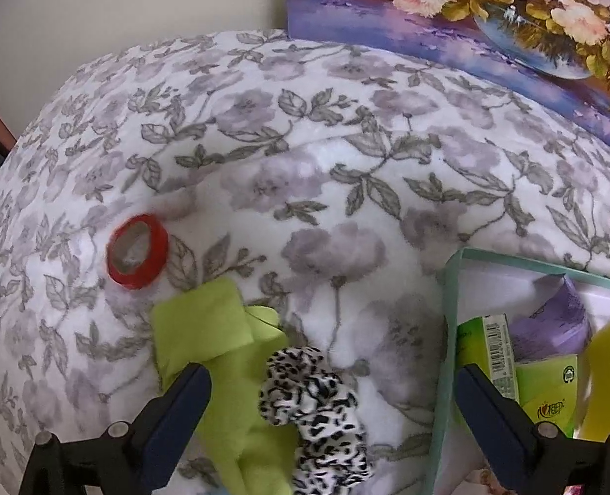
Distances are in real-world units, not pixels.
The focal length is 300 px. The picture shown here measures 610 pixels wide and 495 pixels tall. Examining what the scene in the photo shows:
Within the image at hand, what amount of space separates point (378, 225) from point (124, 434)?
0.198m

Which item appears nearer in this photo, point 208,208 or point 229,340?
point 229,340

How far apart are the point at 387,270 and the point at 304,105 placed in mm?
183

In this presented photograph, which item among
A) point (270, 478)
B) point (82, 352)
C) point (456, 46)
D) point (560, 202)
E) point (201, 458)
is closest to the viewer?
point (270, 478)

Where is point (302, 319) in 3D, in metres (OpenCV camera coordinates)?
(-0.002, 0.046, 0.191)

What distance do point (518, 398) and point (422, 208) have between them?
0.498 ft

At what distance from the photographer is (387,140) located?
0.233 meters

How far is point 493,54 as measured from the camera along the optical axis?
10.31 inches

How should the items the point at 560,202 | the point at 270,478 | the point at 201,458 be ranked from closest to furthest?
1. the point at 270,478
2. the point at 201,458
3. the point at 560,202

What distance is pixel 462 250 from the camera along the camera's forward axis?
16.8cm

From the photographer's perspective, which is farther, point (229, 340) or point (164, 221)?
point (164, 221)

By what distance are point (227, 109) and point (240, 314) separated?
21.2 centimetres

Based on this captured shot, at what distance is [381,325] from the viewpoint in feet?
0.608

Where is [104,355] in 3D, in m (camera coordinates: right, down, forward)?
(-0.159, 0.078, 0.188)

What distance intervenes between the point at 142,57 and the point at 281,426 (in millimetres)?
549

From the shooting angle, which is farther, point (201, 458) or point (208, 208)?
point (208, 208)

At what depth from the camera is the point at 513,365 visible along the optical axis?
12.0 cm

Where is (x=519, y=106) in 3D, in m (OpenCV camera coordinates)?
(0.256, -0.185, 0.273)

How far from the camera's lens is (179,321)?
188 mm

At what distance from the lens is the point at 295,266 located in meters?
0.206

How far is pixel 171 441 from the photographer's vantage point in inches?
2.84

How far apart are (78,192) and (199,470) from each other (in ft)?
0.972

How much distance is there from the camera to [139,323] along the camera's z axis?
197 mm
